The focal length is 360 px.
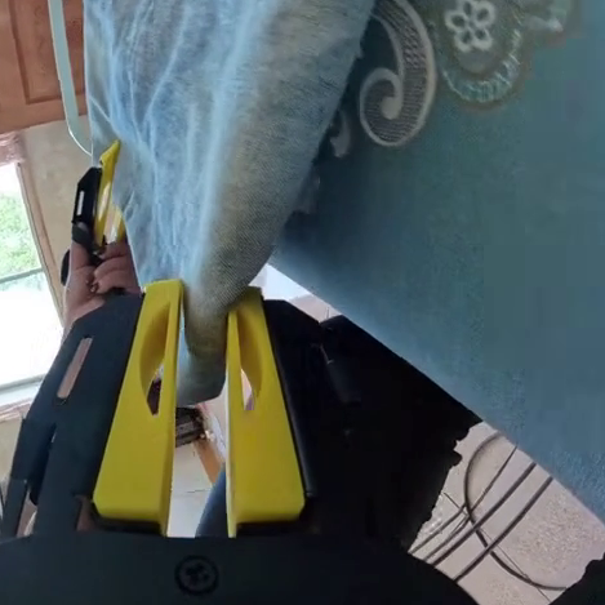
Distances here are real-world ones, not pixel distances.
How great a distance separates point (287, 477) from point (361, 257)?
0.464 feet

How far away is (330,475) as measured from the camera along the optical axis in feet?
0.227

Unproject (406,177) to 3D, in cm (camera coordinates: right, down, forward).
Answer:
(4.8, -5.3, 15.5)

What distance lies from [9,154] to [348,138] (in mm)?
3113

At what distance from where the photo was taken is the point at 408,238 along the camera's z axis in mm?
164

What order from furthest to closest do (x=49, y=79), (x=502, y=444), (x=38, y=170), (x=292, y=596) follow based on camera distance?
(x=38, y=170) > (x=49, y=79) > (x=502, y=444) > (x=292, y=596)

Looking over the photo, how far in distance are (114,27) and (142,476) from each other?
1.299ft

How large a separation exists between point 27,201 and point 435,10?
333.7cm

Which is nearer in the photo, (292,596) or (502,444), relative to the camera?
(292,596)

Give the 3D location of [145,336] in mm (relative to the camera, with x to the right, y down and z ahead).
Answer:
(-40, 9, 87)

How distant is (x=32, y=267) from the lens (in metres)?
2.792

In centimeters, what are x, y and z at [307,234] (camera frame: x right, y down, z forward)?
(0.4, -4.1, 22.2)

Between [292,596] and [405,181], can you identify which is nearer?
[292,596]

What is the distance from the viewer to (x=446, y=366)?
0.167 m

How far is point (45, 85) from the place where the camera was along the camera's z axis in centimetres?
146.3

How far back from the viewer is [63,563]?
3.7cm

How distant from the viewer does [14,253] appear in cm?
261.7

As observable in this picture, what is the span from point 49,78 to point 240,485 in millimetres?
2324

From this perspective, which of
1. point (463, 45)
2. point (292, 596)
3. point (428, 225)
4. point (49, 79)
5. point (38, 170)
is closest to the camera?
point (292, 596)

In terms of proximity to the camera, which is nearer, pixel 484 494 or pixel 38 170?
pixel 484 494

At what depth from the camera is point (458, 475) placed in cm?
95.9

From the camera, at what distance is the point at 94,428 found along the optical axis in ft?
0.208

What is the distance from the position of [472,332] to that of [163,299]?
123 mm
